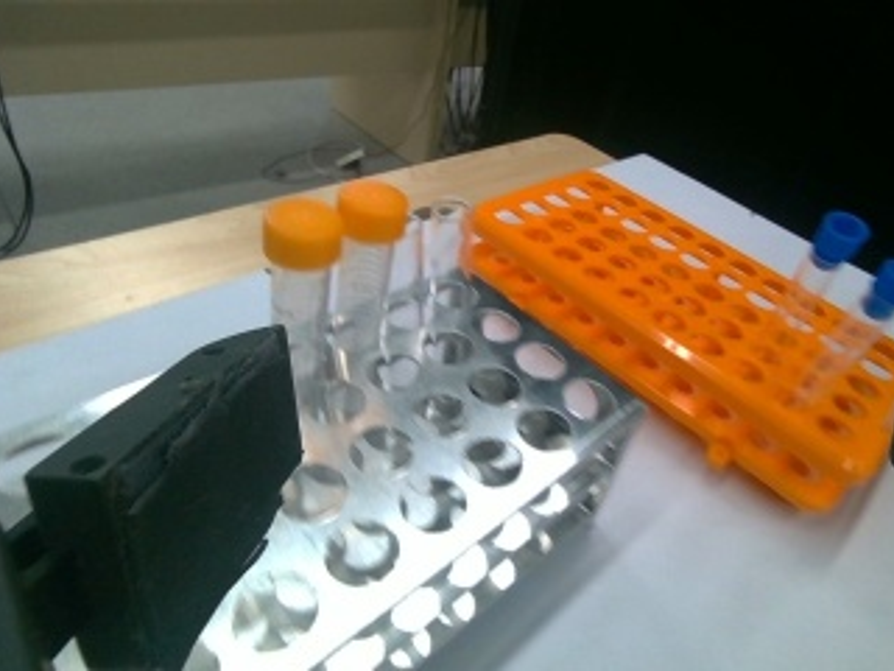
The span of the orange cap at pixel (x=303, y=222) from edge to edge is 0.019 m.
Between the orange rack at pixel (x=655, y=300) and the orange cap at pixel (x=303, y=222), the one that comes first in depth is the orange cap.
